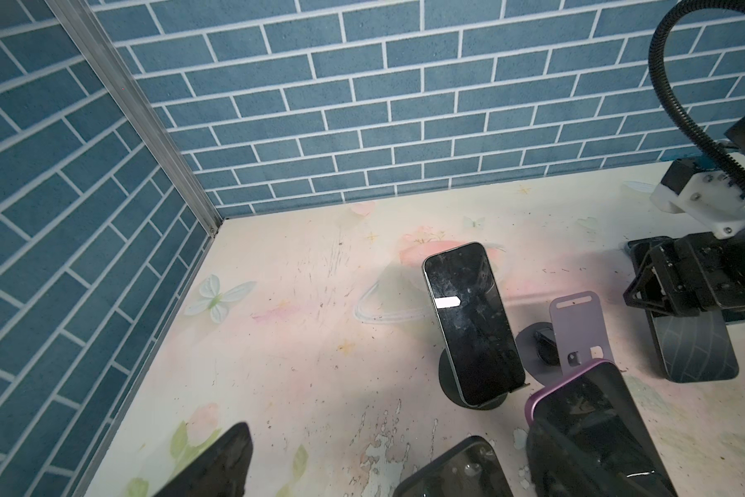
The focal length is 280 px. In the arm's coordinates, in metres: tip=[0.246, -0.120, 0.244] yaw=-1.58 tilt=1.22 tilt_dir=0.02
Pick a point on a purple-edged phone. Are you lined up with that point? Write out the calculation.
Purple-edged phone: at (586, 411)
Spot straight below the gripper: below the image
Error right in the image ~ 0.126 m
Error up in the image ~ 0.034 m
Image right, in the arm's axes = (cos(yaw), sin(yaw)) = (cos(-1.58), sin(-1.58)) = (-0.009, -1.000)
Image up, in the arm's axes = (-sin(yaw), cos(yaw)) = (1.000, -0.009)
Move = error right * image right + error up * image up = 0.126 * (-0.009, -1.000) + 0.034 * (1.000, -0.009) = (0.033, -0.126) m
Target = tip + move = (0.246, -0.120) + (0.033, -0.126) = (0.279, -0.246) m
Length of the move = sqrt(0.033**2 + (-0.126)**2) = 0.130 m
Lined up (within 0.02 m)? 0.130 >= 0.02, so no
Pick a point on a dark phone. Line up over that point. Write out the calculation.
Dark phone: at (459, 276)
Spot straight below the gripper: below the image
Error right in the image ~ 0.069 m
Error up in the image ~ 0.167 m
Image right, in the arm's axes = (cos(yaw), sin(yaw)) = (cos(-1.58), sin(-1.58)) = (-0.009, -1.000)
Image up, in the arm's axes = (-sin(yaw), cos(yaw)) = (1.000, -0.009)
Move = error right * image right + error up * image up = 0.069 * (-0.009, -1.000) + 0.167 * (1.000, -0.009) = (0.166, -0.071) m
Target = tip + move = (0.246, -0.120) + (0.166, -0.071) = (0.412, -0.191) m
Length of the move = sqrt(0.166**2 + (-0.071)**2) = 0.181 m
Lined up before moving (within 0.02 m)? 0.181 >= 0.02, so no
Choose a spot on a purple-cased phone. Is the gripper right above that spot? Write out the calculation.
Purple-cased phone: at (594, 363)
Spot straight below the gripper: below the image
Error right in the image ~ 0.136 m
Error up in the image ~ 0.058 m
Image right, in the arm's axes = (cos(yaw), sin(yaw)) = (cos(-1.58), sin(-1.58)) = (-0.009, -1.000)
Image up, in the arm's axes = (-sin(yaw), cos(yaw)) = (1.000, -0.009)
Move = error right * image right + error up * image up = 0.136 * (-0.009, -1.000) + 0.058 * (1.000, -0.009) = (0.057, -0.137) m
Target = tip + move = (0.246, -0.120) + (0.057, -0.137) = (0.303, -0.257) m
Length of the move = sqrt(0.057**2 + (-0.137)**2) = 0.148 m
Lined up (within 0.02 m)? 0.148 >= 0.02, so no
